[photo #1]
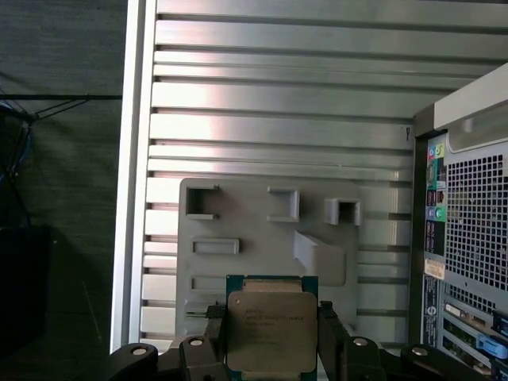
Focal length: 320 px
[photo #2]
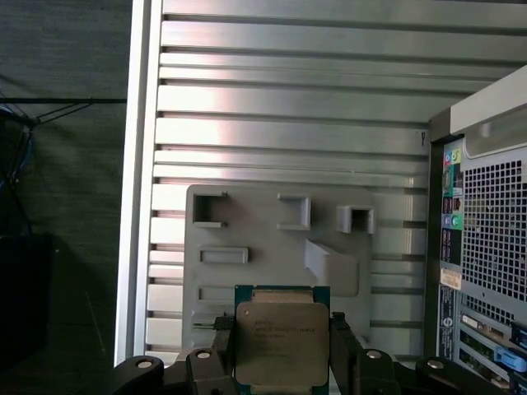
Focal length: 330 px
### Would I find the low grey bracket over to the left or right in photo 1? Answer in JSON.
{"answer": "right"}

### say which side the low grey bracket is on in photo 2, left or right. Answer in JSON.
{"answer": "right"}

